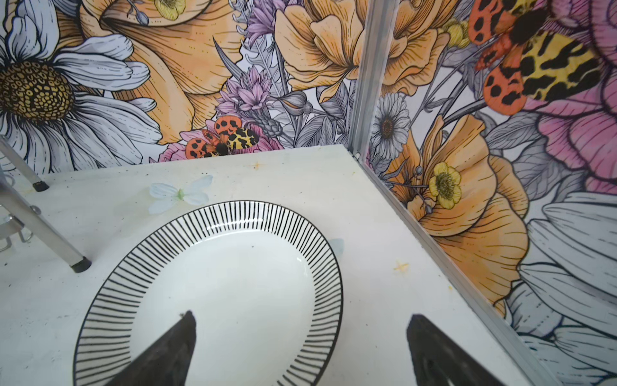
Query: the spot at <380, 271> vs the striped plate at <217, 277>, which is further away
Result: spot at <380, 271>
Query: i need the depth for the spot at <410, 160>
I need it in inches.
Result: 15.3
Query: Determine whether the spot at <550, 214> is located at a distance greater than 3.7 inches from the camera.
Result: Yes.
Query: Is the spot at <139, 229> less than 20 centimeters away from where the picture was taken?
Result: No.
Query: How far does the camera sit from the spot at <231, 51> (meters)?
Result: 0.373
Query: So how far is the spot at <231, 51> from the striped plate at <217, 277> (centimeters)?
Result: 35.3
